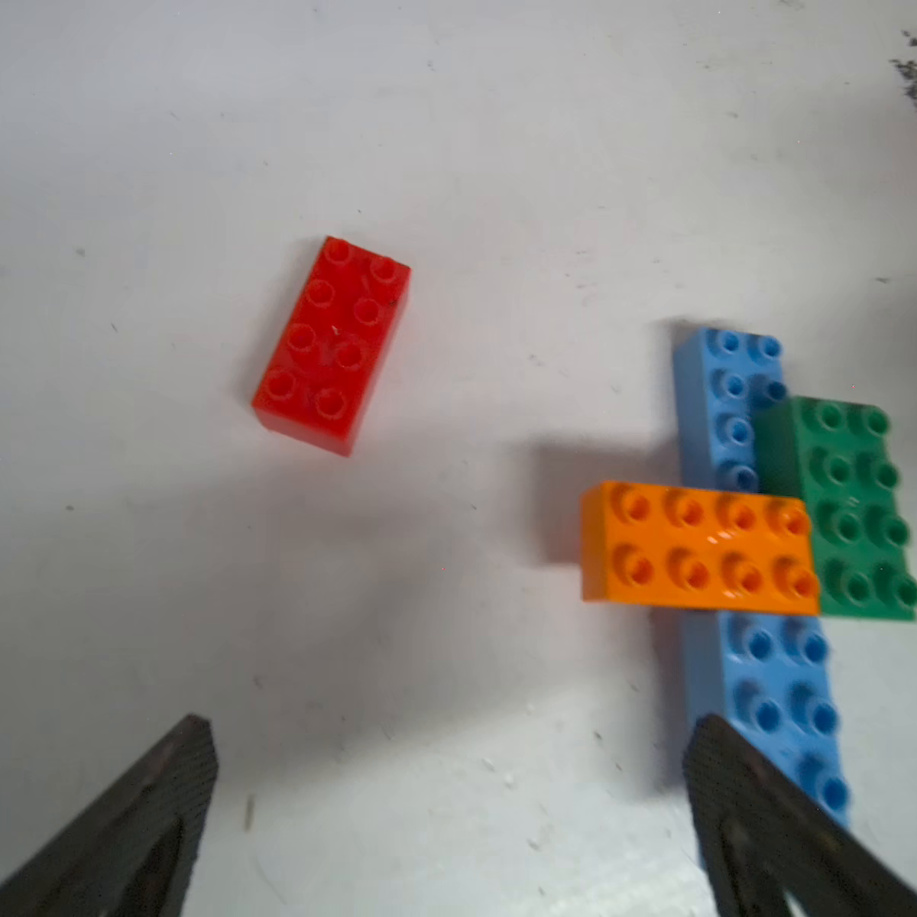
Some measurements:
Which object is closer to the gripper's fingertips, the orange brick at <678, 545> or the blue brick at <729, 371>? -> the orange brick
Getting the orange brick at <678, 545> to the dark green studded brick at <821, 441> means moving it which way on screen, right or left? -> right
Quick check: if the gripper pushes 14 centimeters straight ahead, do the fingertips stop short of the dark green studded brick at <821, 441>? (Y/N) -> N
